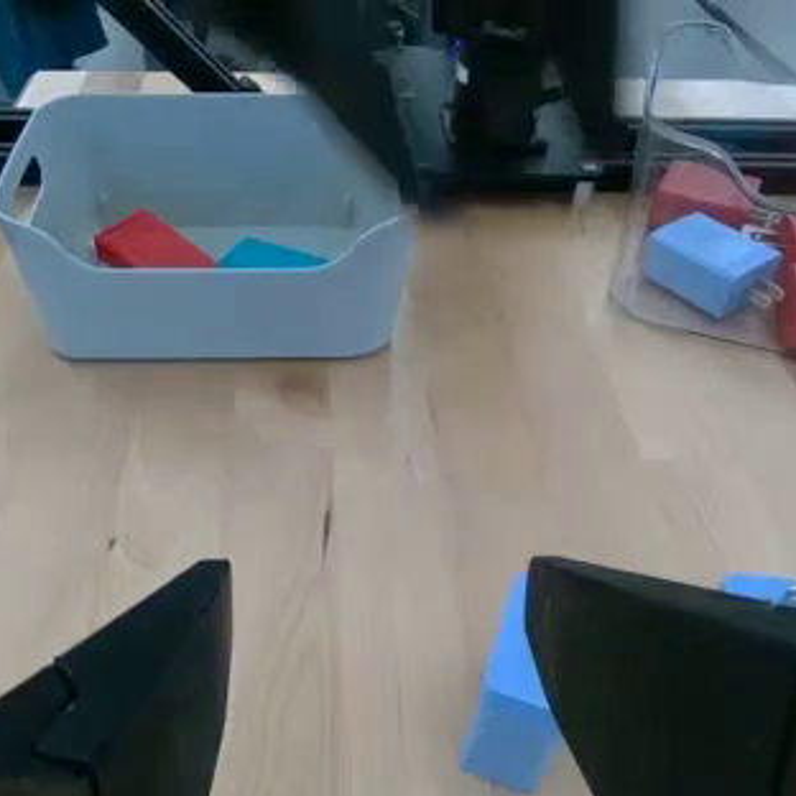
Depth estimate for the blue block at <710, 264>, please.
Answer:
I'd say 43.5 centimetres.
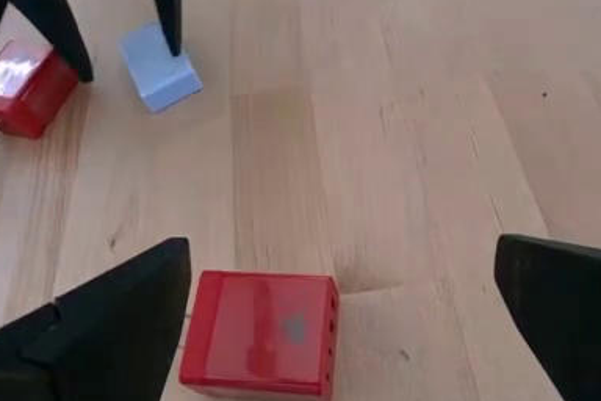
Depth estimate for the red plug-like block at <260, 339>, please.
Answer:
I'd say 19.1 centimetres.
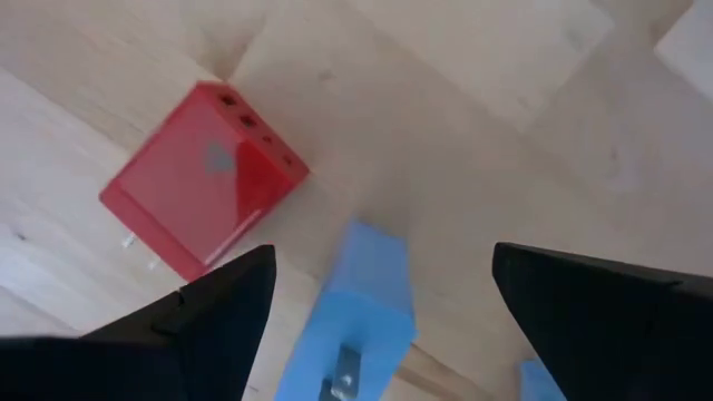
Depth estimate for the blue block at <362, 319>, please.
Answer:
I'd say 9.6 centimetres.
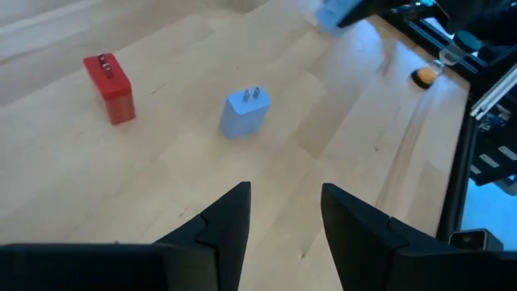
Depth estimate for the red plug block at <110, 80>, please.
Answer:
I'd say 24.3 centimetres.
